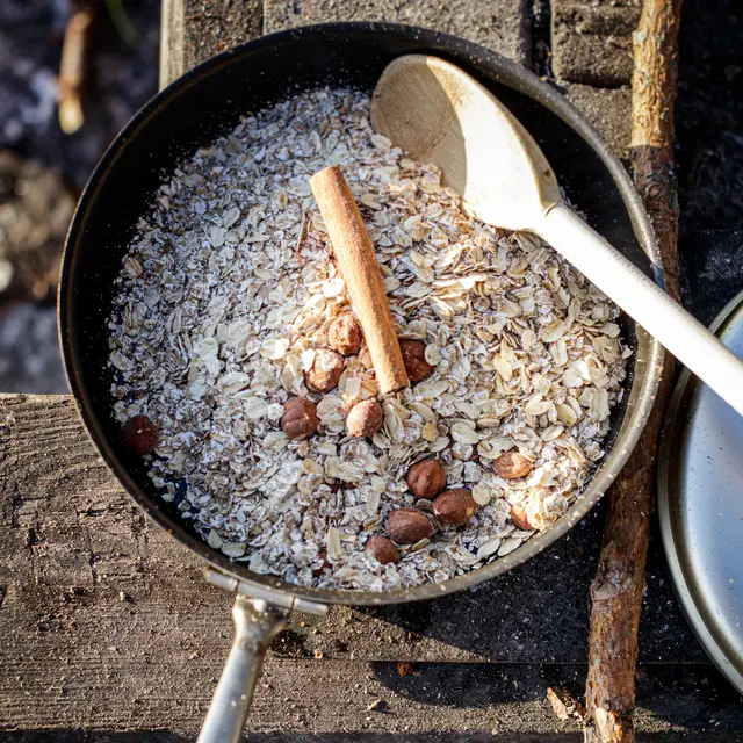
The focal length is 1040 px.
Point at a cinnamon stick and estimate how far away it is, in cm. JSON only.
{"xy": [361, 275], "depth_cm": 35.4}
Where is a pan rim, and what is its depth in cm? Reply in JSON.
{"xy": [504, 78], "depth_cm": 37.6}
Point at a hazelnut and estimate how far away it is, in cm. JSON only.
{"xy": [408, 526], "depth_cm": 35.5}
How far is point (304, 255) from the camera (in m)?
0.37
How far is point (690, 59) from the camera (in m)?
0.45
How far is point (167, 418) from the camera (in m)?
0.37
